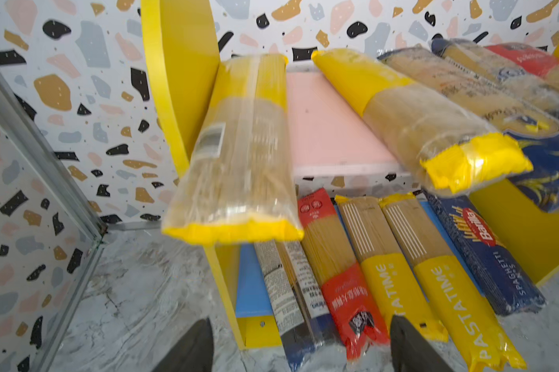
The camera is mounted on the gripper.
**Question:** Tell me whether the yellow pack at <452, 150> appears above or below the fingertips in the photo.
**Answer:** The yellow pack at <452, 150> appears above the fingertips in the photo.

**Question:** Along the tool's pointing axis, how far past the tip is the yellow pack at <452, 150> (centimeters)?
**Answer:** Ignoring sideways offset, the yellow pack at <452, 150> is ahead of the fingertips along the gripper's axis by 12.4 cm.

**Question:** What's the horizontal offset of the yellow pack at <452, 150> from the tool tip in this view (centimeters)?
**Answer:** The horizontal offset in the image from the tool tip to the yellow pack at <452, 150> is 11.2 cm right.

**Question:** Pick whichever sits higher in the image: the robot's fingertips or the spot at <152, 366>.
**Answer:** In the image, the robot's fingertips appear higher than the spot at <152, 366>.

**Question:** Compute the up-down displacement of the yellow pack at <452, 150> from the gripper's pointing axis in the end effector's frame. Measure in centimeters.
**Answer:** The TCP, moving up or down in the tool frame to center on the yellow pack at <452, 150>, needs to go 2.1 cm up.

